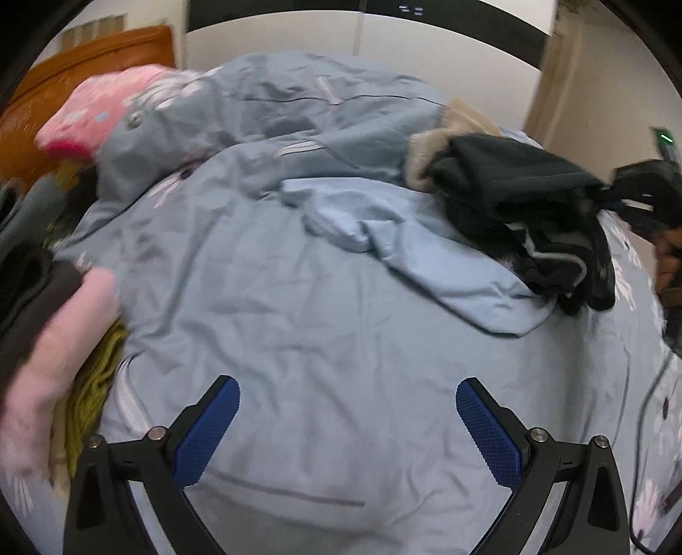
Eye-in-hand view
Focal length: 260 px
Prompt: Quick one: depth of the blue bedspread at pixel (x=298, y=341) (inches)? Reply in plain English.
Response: It's about 9.0 in away.

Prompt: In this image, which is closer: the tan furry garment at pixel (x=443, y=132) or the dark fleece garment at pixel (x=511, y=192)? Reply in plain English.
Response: The dark fleece garment, it seems.

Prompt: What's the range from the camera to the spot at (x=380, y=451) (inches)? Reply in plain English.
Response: Estimated at 7.1 in.

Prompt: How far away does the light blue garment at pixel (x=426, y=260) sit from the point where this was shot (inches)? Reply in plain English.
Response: I'd say 10.5 in.

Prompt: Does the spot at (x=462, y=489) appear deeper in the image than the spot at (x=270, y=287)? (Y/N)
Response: N

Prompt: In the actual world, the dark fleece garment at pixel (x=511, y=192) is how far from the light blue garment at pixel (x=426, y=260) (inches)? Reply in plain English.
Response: About 5.2 in.

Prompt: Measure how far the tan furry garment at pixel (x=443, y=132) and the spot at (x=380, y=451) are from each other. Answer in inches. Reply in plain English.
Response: About 16.6 in.

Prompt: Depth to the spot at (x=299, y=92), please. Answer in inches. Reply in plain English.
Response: Looks like 14.1 in.

